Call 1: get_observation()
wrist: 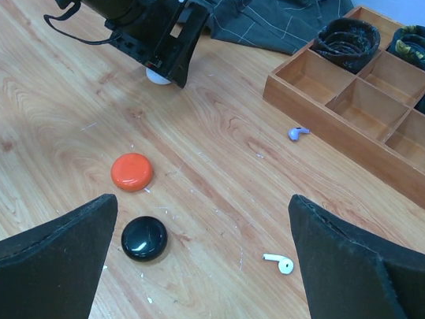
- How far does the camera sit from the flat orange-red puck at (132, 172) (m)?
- 0.365 metres
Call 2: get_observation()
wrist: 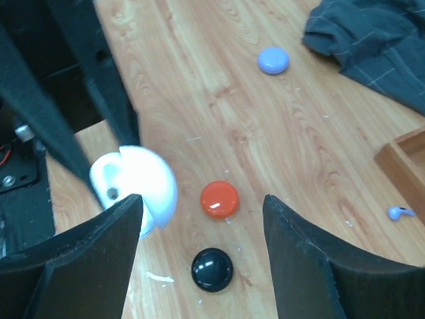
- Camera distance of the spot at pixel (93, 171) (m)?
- 0.159 metres
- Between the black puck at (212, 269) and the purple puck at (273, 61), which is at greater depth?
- the purple puck
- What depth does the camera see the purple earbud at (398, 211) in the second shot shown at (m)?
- 0.375 metres
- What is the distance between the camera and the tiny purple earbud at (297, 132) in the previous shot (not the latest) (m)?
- 0.418 metres
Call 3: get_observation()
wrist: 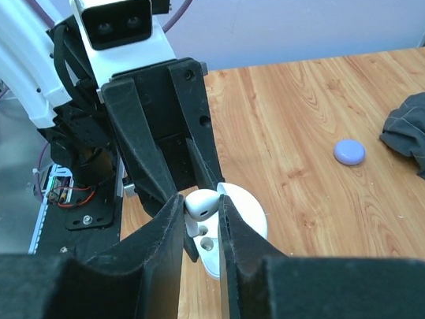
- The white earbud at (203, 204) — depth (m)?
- 0.136 metres
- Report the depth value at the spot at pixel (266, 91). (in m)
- 0.649 metres
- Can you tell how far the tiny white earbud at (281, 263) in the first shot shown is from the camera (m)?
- 0.326 metres
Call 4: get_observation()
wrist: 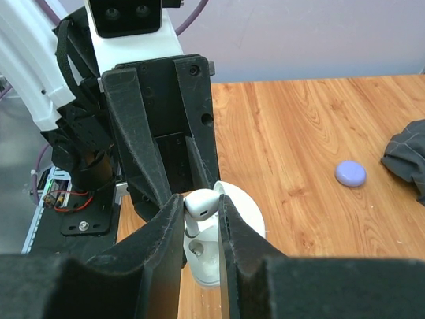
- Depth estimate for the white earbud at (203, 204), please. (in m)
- 0.136 metres
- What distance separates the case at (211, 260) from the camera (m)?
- 0.149 metres
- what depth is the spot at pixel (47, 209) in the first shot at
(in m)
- 0.355 metres
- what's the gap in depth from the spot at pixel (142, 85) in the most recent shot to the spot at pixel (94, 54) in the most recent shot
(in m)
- 0.063 metres
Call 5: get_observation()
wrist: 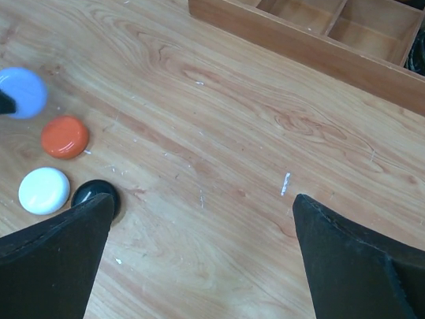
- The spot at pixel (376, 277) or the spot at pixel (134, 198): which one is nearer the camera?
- the spot at pixel (376, 277)
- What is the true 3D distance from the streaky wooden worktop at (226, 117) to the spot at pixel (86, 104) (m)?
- 0.164 metres
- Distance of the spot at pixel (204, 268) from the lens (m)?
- 0.297 metres
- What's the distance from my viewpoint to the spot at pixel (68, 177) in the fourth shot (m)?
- 0.518 metres
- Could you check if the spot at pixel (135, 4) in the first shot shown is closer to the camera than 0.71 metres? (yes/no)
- yes
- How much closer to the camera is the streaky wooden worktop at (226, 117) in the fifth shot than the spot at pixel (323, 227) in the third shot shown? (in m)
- 0.085 metres
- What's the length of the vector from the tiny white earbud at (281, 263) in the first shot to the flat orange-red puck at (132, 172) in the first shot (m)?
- 0.198 metres
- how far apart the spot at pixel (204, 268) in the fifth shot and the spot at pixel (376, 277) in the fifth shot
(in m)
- 0.240 metres
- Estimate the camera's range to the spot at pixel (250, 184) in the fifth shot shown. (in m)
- 0.325 metres
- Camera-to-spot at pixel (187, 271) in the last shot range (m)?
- 0.296 metres
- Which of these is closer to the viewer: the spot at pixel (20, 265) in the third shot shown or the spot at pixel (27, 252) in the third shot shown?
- the spot at pixel (20, 265) in the third shot shown
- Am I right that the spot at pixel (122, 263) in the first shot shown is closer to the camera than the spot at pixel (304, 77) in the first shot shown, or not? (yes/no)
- yes
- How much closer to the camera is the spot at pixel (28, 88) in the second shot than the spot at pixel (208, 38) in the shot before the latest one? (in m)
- 0.509 metres
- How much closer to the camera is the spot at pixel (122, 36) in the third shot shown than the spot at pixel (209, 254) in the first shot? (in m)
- 0.134 metres
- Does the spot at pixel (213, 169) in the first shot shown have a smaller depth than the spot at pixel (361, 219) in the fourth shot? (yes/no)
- yes
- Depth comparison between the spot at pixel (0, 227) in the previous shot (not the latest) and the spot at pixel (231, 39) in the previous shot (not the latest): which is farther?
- the spot at pixel (231, 39) in the previous shot (not the latest)
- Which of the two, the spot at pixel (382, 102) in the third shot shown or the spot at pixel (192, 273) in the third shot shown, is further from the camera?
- the spot at pixel (382, 102) in the third shot shown
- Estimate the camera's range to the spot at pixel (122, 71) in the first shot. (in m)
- 0.485 metres
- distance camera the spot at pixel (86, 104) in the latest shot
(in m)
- 0.362 metres
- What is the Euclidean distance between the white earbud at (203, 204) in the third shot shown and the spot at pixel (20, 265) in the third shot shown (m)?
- 0.104 metres
